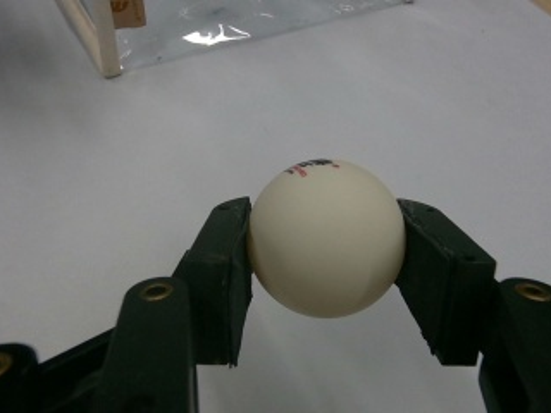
depth from camera, the small label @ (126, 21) vs the white ping-pong ball: farther
In image terms, the vertical direction the small label must move to reach the white ping-pong ball is down.
Carrying the white ping-pong ball to the small label means a horizontal move to the left in the frame.
